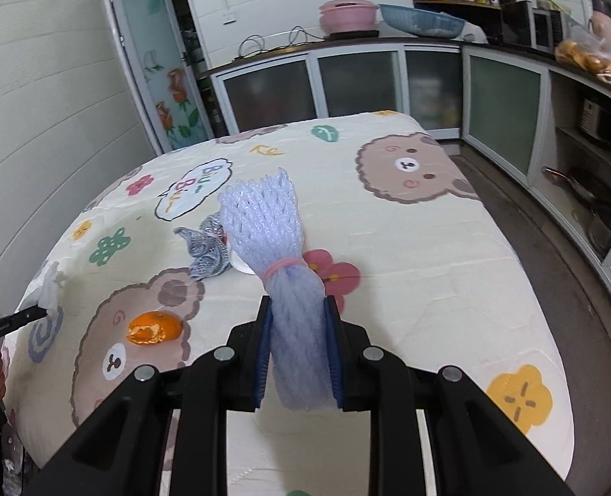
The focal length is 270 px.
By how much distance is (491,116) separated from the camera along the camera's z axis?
97.6 cm

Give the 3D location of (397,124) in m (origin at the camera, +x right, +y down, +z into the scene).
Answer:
(0.198, -0.260, 0.494)

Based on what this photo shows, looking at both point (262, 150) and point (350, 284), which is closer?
point (350, 284)

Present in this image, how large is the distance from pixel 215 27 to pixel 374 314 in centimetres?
194.0

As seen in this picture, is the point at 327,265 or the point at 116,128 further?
the point at 116,128

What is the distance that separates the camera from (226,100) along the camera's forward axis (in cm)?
114.3

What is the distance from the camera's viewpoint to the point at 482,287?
203 millimetres

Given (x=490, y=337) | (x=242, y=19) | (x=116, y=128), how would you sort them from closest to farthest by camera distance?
(x=490, y=337)
(x=242, y=19)
(x=116, y=128)

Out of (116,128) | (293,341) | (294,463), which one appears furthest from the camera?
(116,128)

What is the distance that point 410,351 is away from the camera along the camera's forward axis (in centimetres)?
18.1

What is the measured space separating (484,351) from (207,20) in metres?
2.05

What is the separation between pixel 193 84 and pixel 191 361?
2.58 m

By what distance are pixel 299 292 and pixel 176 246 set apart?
0.899ft

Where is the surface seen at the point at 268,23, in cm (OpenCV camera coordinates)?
(-23.6, -146.3, 124.8)

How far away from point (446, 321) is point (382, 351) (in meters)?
0.15

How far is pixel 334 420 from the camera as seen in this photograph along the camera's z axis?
0.15 m

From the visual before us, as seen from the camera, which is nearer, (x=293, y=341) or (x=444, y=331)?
(x=293, y=341)

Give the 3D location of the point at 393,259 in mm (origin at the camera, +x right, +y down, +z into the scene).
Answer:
(87, 11, 251)

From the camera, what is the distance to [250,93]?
1151 mm

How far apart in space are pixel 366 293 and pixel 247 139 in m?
0.48

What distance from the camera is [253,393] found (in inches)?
2.55

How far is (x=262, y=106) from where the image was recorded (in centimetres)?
121.0

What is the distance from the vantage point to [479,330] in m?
0.18
